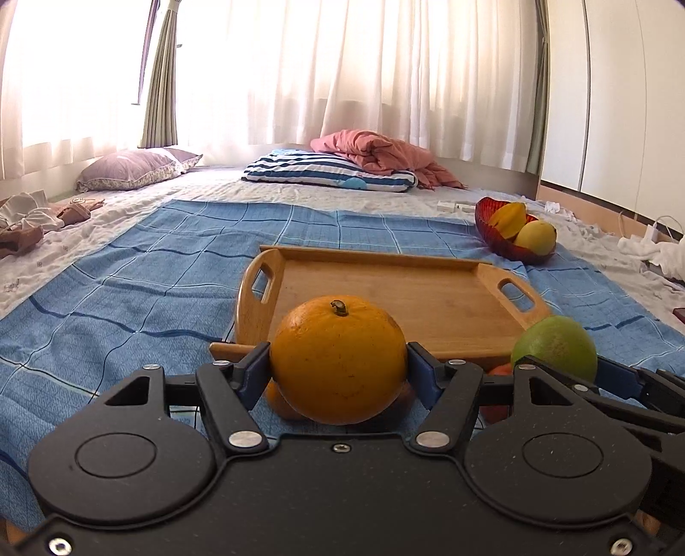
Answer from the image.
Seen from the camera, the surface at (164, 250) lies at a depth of 0.47 m.
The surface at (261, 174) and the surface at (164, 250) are 0.83 m apart.
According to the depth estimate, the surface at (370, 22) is 1.39 m from the camera.
